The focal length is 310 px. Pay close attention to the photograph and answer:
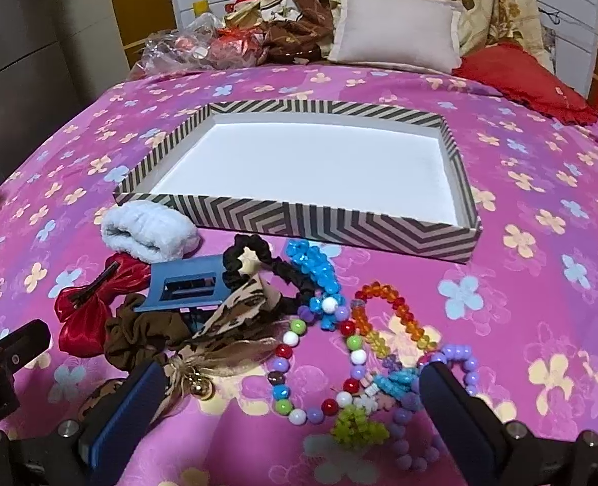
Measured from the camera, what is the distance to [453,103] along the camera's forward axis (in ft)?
1.589

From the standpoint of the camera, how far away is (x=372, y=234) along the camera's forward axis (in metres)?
0.223

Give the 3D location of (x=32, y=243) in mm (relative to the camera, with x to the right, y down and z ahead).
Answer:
(-345, -11, 292)

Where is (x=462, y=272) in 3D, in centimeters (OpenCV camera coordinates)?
(12.7, 2.0, 21.6)

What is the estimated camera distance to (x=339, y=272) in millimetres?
225

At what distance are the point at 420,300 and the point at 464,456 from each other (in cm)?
14.4

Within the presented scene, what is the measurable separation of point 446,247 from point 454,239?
0.010 metres

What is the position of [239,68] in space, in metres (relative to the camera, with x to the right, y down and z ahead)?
(-0.166, -0.511, 0.787)

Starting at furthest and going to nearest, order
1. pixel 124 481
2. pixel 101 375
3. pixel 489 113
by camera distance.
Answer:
pixel 489 113 > pixel 101 375 > pixel 124 481

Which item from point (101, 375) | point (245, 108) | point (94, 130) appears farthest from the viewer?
point (94, 130)

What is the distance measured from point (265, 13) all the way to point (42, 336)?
3.597 ft

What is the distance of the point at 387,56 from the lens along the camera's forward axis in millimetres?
774

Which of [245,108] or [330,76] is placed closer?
[245,108]

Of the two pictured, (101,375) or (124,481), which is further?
(101,375)

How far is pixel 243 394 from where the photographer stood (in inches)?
6.47

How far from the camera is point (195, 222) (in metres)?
0.266

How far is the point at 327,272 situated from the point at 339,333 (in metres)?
0.041

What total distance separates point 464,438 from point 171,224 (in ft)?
0.763

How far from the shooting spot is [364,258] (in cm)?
23.2

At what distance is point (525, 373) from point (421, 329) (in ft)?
0.279

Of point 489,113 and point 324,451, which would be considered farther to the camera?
point 489,113

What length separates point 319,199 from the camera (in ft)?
0.934

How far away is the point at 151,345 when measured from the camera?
0.169 m
